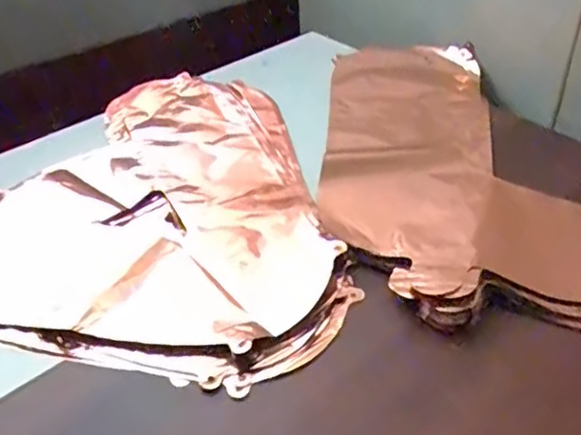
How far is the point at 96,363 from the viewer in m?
0.410

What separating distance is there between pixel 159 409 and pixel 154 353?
3.9 cm

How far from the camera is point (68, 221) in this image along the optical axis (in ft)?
1.686

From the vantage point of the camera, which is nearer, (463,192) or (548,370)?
(548,370)

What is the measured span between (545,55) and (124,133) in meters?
0.452

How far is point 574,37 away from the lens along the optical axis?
0.616m

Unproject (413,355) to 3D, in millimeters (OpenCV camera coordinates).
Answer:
(82, 93, 407)

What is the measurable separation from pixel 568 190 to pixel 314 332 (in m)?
0.288

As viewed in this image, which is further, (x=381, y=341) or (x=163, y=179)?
(x=163, y=179)

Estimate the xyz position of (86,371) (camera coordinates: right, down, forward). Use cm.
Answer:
(-13.3, 10.1, 40.5)

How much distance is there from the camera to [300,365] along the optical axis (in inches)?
16.08

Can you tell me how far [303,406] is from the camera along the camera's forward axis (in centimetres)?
38.5

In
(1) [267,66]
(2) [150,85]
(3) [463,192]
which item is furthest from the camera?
(1) [267,66]

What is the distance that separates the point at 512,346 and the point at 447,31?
76.7 centimetres

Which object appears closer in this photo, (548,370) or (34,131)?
(548,370)

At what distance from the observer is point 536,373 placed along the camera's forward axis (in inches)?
14.99

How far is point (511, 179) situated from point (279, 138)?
22.8cm

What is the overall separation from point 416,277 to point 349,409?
11.2 cm

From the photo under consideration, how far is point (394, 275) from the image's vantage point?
451mm

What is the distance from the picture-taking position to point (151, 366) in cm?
40.3

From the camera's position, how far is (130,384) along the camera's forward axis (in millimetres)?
393

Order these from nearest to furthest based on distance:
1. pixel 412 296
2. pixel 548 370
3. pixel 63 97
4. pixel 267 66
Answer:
pixel 548 370, pixel 412 296, pixel 63 97, pixel 267 66

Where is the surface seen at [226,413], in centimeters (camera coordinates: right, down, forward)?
(-4.0, 12.2, 38.4)
